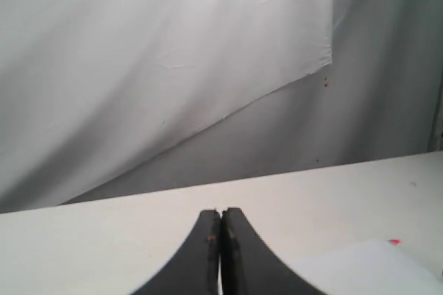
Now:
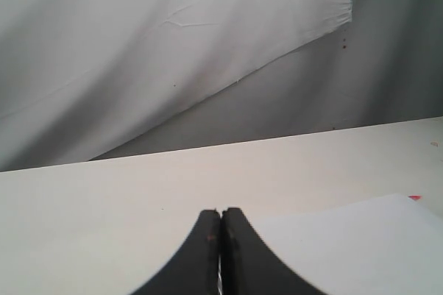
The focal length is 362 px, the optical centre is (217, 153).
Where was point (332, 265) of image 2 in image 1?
out of view
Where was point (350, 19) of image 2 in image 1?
[331, 61]
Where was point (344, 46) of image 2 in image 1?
[326, 85]
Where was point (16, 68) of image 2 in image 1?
[7, 109]
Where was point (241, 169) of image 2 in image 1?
hidden
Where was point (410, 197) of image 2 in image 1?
[389, 241]
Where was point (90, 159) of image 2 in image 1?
[78, 196]
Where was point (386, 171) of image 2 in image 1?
[367, 214]
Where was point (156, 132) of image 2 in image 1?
[144, 168]
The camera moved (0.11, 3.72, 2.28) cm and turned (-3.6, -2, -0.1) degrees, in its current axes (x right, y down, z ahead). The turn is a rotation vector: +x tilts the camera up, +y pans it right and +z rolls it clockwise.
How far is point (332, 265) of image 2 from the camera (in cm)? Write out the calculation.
Same point in image 1: out of view, so can't triangulate
Depth ≈ 42.2 cm
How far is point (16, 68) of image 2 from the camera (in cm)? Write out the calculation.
Same point in image 1: (7, 109)
Lens distortion: small
With the camera's turn undone = (7, 109) rotated by (3.6, 2, 0.1) degrees = (22, 86)
Disparity in y = 86 - 68 = 18 px
Pixels from centre = 86 - 153 = -67 px
Depth = (focal length · move down - pixels from centre · move ahead) / disparity = (362 · 3.72 - (-67) · 2.28) / 18 = (1346.64 - (-152.76)) / 18 = 1499.4 / 18 = 83.3 cm
